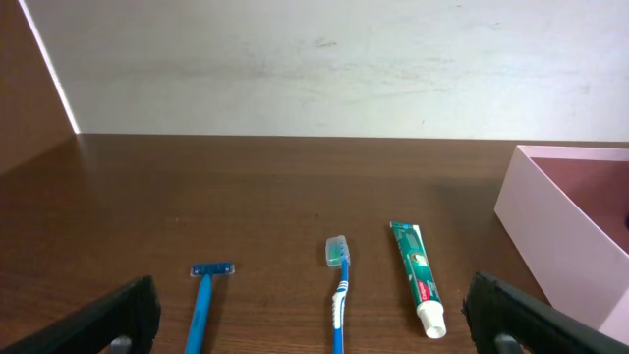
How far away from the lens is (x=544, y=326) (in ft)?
0.213

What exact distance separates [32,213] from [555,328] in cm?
55.6

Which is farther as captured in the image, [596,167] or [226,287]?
[596,167]

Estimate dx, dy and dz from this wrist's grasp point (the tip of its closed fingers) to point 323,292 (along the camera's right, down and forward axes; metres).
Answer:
(0.008, 0.075, 0.207)

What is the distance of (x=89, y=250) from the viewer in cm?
35.7

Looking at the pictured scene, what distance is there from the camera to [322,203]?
43.0 centimetres

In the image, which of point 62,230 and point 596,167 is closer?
point 596,167

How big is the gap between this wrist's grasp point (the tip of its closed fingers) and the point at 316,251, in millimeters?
259

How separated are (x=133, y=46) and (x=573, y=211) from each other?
26.93 inches

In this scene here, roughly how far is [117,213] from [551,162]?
0.537 metres

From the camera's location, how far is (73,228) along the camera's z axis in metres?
0.390

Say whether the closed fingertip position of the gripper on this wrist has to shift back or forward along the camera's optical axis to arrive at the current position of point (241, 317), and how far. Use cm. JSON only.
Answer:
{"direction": "forward", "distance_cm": 18.5}

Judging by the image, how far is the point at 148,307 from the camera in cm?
9.0

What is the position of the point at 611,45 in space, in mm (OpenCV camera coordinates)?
(477, -213, 510)

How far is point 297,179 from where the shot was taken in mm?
486

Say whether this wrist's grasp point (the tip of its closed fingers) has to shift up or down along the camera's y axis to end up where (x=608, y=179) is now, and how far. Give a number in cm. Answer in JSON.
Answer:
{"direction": "up", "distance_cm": 3.2}

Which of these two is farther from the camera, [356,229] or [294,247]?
[356,229]

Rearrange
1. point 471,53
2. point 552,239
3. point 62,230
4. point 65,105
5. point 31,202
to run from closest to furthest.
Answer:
point 552,239 → point 62,230 → point 31,202 → point 471,53 → point 65,105

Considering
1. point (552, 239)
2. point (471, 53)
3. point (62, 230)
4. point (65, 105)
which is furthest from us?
point (65, 105)

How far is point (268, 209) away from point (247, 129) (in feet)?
0.899

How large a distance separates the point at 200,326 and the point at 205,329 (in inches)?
0.49

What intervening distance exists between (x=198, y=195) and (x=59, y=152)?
0.346 m

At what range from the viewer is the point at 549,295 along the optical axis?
28.3cm

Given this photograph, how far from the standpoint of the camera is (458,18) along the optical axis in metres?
0.509

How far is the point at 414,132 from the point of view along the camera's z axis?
616 millimetres

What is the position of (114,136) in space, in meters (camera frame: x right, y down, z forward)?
(-0.414, -0.085, 0.650)

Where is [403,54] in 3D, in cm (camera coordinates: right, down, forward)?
(15.0, -21.1, 54.5)
